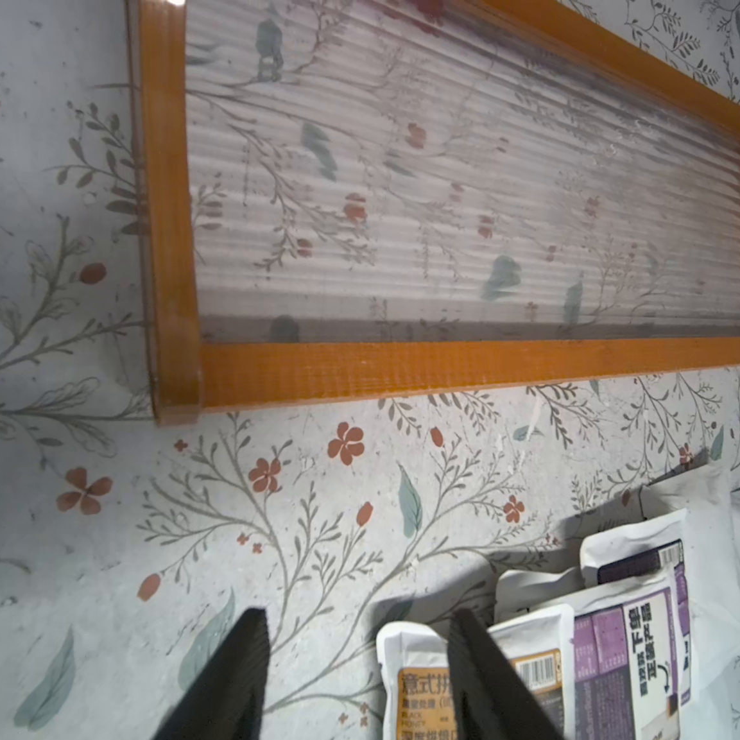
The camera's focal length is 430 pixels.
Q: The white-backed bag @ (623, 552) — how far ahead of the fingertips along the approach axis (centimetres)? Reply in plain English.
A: Ignoring sideways offset, the white-backed bag @ (623, 552) is ahead of the fingertips along the gripper's pointing direction by 11.6 centimetres.
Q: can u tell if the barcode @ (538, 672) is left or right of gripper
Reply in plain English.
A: The barcode @ (538, 672) is positioned to the gripper's right.
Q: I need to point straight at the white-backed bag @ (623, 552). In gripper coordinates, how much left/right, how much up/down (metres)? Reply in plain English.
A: Aligning the claw with the white-backed bag @ (623, 552) in the gripper frame takes 0.153 metres right and 0.103 metres down.
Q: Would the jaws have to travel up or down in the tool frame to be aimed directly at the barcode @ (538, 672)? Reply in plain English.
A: In gripper coordinates, the vertical direction toward the barcode @ (538, 672) is down.
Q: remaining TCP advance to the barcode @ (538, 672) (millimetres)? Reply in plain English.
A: Projected onto the approach axis, the distance from the fingertips to the barcode @ (538, 672) comes to 53 millimetres.
